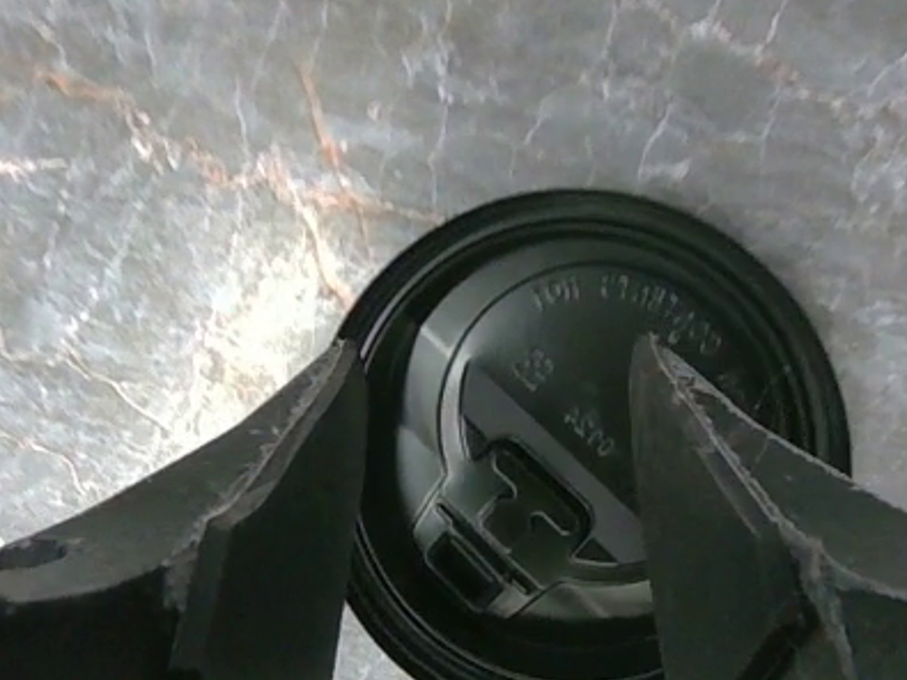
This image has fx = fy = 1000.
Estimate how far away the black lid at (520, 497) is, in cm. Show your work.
Physical span ≈ 9.4 cm
Endpoints: (401, 663), (713, 230)
Span in the image = √((713 - 401)² + (663 - 230)²) = 534 px
Depth = focal length × physical span / span in the image = 1000 × 9.4 / 534 = 17.6 cm
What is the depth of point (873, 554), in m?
0.072
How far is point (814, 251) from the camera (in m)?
0.183
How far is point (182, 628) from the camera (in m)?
0.067
